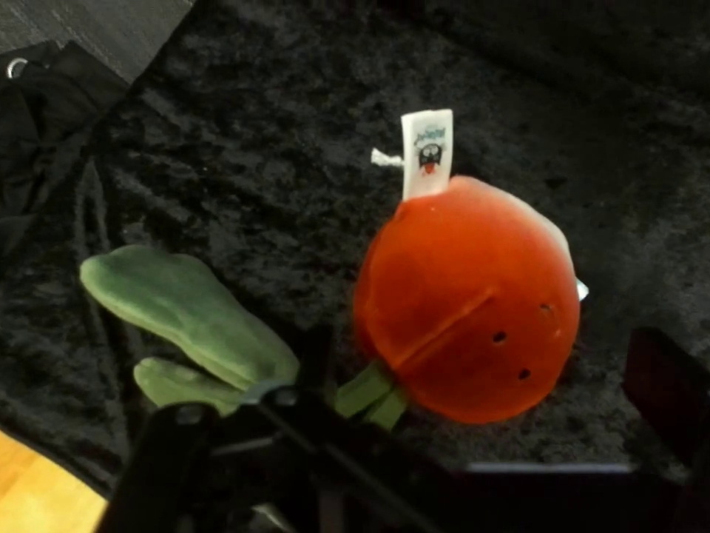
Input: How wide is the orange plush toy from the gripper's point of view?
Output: 6.6 cm
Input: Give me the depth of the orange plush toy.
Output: 14.8 cm
